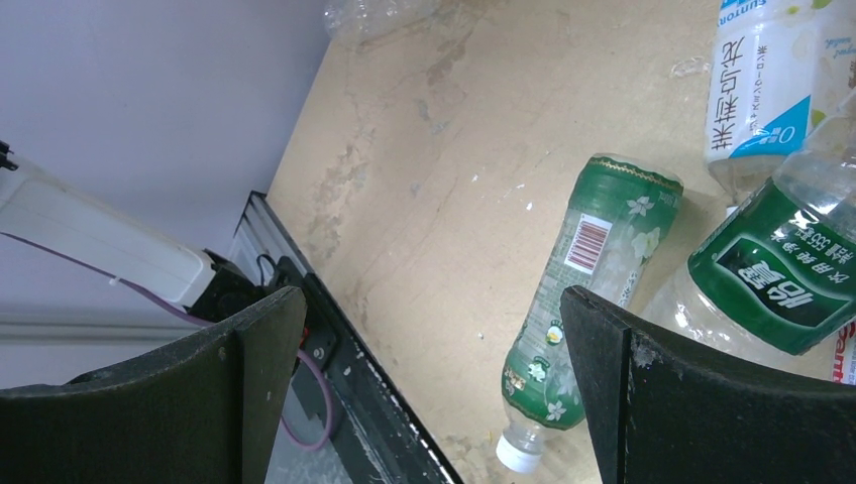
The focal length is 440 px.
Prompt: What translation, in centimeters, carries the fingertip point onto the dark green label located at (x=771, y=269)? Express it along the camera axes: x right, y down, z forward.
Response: (14.4, -0.7, 3.4)

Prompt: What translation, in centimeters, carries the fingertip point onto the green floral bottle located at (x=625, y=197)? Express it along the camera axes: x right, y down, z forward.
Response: (11.3, -4.6, 10.7)

